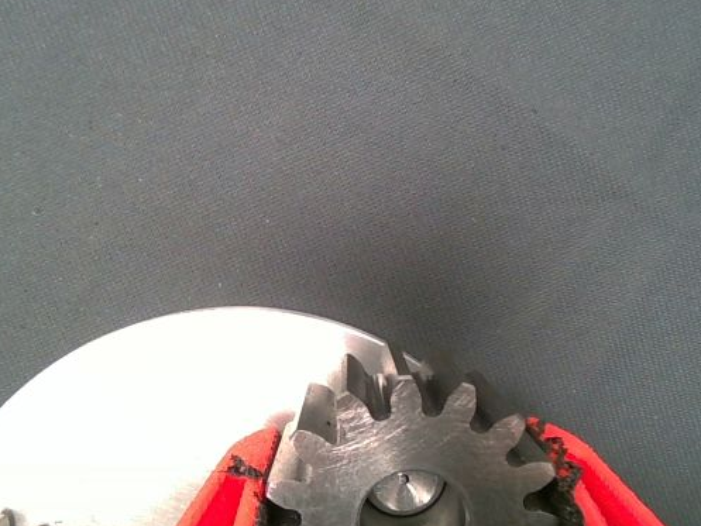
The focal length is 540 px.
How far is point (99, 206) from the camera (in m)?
0.115
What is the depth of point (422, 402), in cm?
7.5
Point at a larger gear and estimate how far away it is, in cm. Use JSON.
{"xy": [380, 516], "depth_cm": 8.1}
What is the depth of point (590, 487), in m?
0.075
